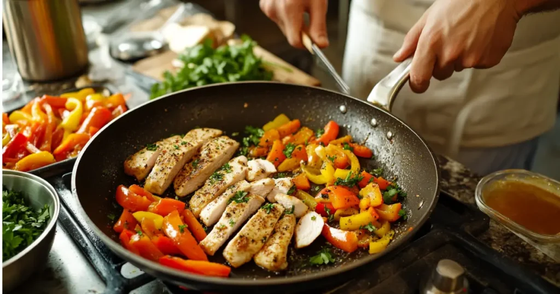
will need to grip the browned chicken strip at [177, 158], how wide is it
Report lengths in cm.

2.4 centimeters

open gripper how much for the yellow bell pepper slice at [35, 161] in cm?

1.4 centimeters

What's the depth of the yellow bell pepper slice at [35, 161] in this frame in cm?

67.3 centimeters

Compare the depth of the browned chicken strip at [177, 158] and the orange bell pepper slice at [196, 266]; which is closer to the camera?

the orange bell pepper slice

